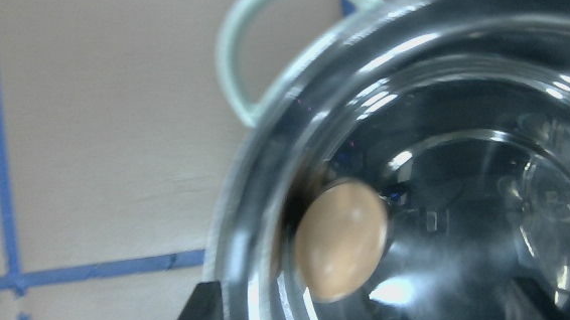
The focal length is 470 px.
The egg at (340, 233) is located 8.2 centimeters from the end effector's fingertips.
